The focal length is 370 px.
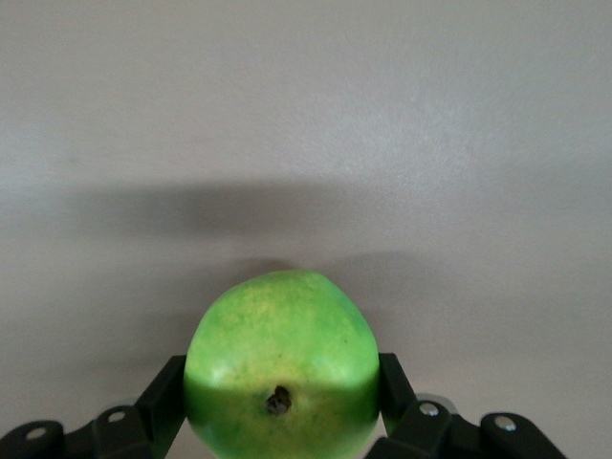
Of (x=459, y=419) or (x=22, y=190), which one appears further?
(x=22, y=190)

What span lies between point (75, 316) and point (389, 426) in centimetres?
19.4

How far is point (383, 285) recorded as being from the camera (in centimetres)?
21.5

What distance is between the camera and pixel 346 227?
210 mm

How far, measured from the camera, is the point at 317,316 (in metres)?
0.133

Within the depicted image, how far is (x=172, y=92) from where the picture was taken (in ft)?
0.658

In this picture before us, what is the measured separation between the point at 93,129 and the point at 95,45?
44 millimetres

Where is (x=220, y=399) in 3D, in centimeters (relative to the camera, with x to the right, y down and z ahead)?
(-2.9, 5.6, 12.3)

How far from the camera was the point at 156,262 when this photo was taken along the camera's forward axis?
0.215 m

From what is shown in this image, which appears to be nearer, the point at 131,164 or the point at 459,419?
the point at 459,419

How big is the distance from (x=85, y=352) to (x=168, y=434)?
0.431 feet

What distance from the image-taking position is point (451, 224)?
20.9 cm

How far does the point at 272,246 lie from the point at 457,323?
118 millimetres

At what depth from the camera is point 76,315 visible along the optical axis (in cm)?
22.1

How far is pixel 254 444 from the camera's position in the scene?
4.84 inches

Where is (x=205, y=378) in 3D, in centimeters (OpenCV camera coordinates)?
(-3.5, 5.0, 12.6)

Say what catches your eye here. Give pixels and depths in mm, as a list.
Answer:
- apple [281,360]: 123 mm
- plain grey-brown table [307,115]: 201 mm
